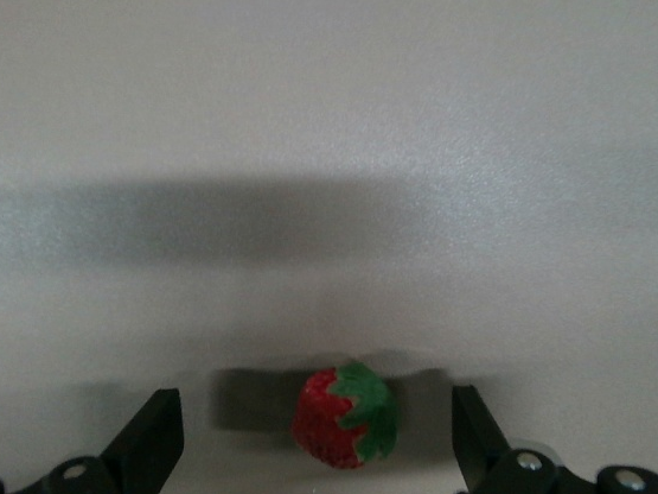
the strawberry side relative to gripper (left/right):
right
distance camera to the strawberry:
141 mm
